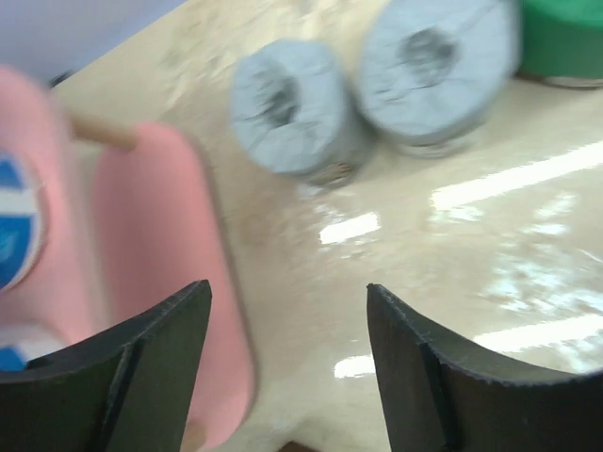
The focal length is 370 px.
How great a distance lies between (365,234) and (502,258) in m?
0.129

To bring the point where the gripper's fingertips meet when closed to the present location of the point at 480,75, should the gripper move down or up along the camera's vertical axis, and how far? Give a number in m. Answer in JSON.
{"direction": "up", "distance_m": 0.125}

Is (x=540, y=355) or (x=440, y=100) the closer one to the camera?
(x=440, y=100)

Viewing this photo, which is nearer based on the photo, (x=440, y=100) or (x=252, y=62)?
(x=440, y=100)

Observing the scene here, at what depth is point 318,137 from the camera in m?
0.271

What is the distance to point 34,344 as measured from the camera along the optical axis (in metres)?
0.244

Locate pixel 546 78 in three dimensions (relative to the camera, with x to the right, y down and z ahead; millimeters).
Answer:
(198, -124, 300)

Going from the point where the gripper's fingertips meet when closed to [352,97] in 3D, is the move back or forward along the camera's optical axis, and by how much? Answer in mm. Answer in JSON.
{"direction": "forward", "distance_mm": 136}

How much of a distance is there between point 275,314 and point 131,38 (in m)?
0.416

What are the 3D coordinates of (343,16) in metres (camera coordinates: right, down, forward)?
(0.038, -0.225, 0.385)

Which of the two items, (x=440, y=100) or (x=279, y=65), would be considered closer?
(x=440, y=100)

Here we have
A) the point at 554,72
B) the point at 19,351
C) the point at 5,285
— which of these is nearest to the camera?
the point at 19,351

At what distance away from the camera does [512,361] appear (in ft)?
0.242

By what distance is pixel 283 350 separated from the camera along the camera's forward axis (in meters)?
0.412

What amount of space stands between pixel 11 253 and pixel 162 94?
0.295 metres

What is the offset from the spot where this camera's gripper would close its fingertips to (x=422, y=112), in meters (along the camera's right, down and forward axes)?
(0.087, -0.104, 0.103)

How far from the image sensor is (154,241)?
1.448 feet

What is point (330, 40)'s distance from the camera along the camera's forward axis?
1.280ft

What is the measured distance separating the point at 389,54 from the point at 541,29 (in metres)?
0.102

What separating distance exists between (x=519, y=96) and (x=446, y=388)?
34.3 cm

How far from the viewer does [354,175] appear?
373 mm

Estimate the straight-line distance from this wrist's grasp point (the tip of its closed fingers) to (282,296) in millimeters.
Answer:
269

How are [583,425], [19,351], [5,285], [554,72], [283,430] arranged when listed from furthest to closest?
1. [283,430]
2. [554,72]
3. [5,285]
4. [19,351]
5. [583,425]

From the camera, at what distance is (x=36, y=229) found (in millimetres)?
255

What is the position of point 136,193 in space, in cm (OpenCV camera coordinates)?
(-21.2, -4.4, 45.2)

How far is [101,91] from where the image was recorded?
51.1cm

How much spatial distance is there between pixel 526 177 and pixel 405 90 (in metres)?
0.155
